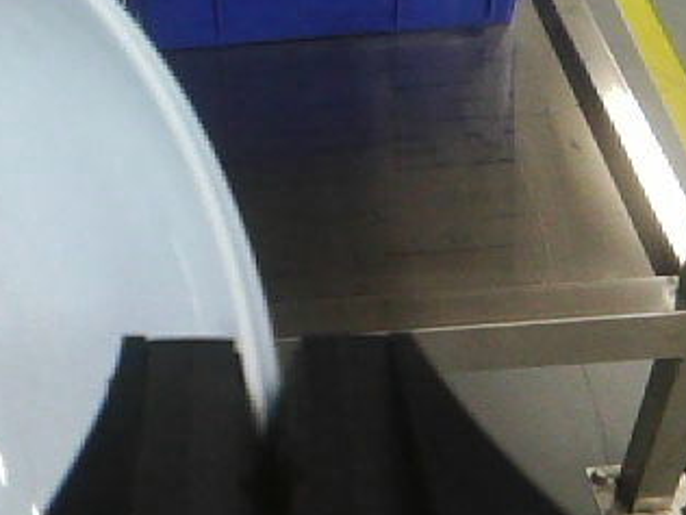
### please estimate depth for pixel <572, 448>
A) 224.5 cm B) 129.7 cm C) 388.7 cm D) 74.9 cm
B) 129.7 cm

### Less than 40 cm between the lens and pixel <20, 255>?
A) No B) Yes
B) Yes

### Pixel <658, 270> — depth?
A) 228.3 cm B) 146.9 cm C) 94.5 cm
C) 94.5 cm

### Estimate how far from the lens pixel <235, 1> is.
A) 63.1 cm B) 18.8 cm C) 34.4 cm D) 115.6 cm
D) 115.6 cm

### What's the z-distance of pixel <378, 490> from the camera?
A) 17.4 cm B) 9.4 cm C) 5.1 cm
B) 9.4 cm

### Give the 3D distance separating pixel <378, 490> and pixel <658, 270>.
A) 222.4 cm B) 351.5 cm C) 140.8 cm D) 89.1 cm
D) 89.1 cm

